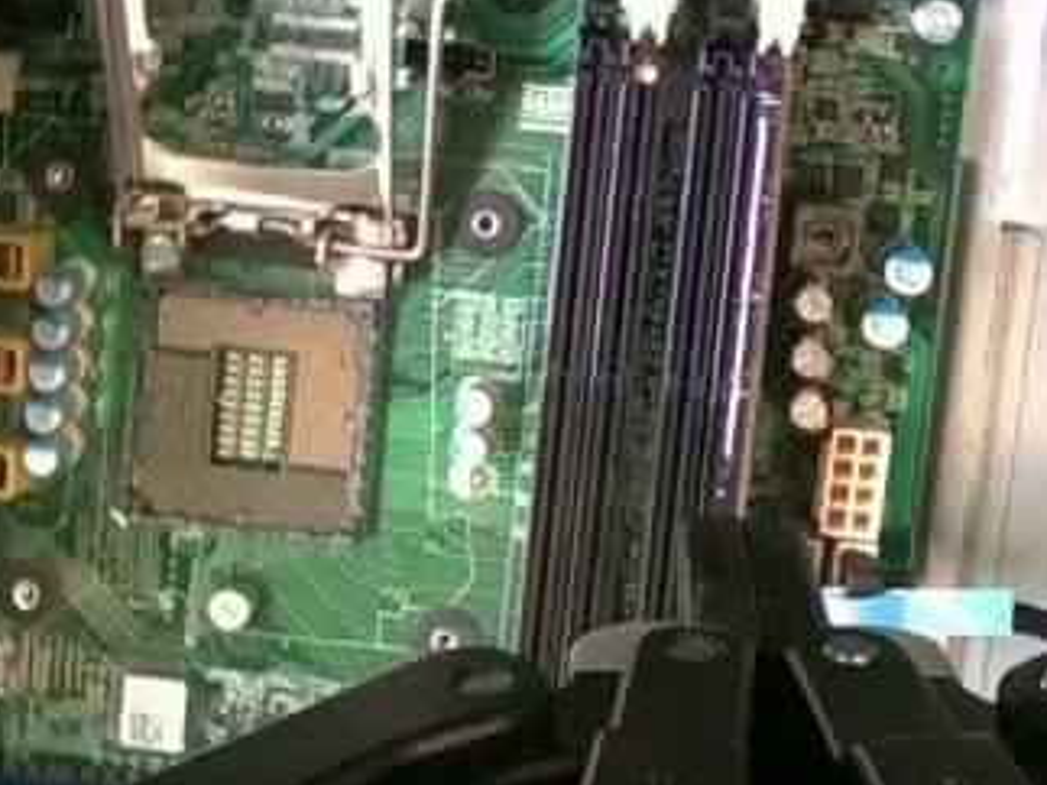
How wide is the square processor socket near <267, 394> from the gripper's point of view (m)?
0.040 m
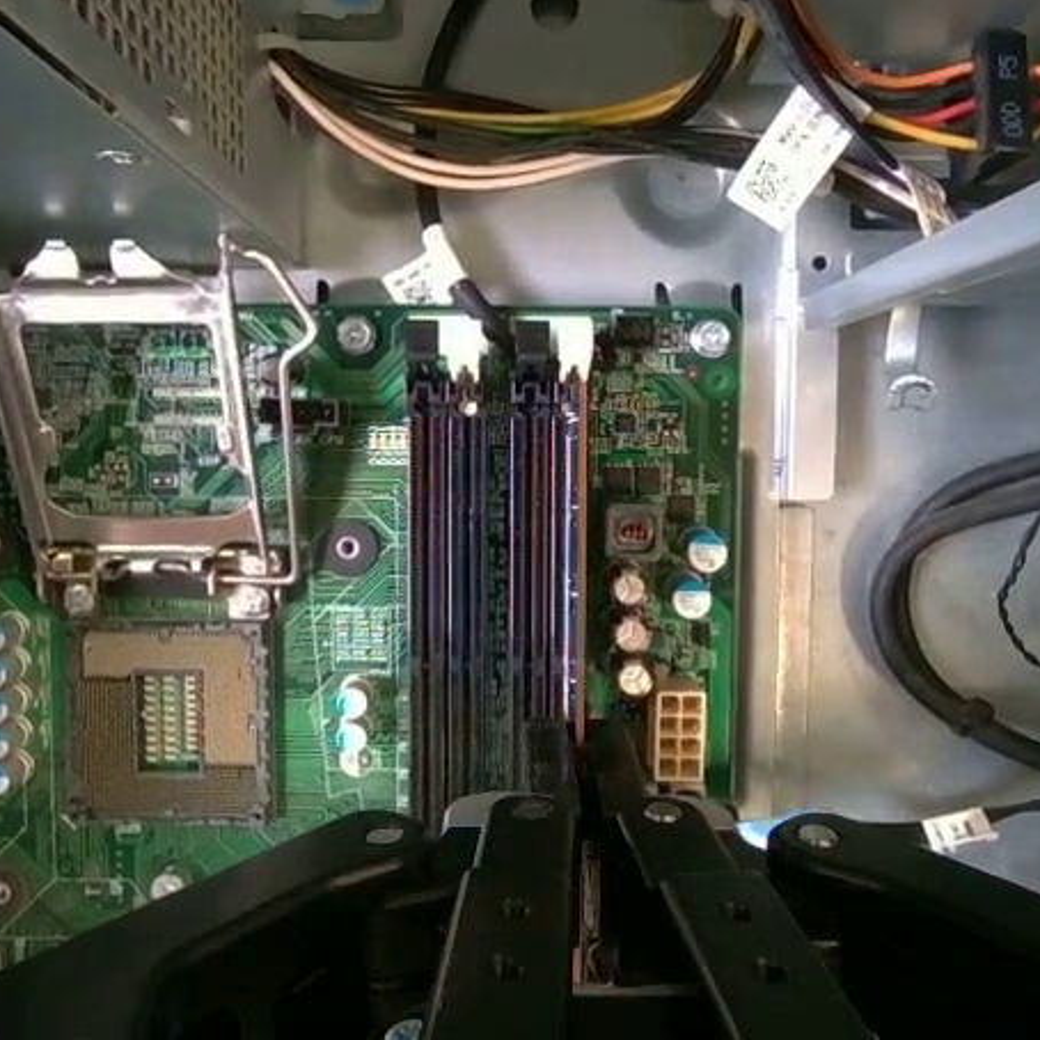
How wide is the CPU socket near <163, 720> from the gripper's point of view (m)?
0.040 m
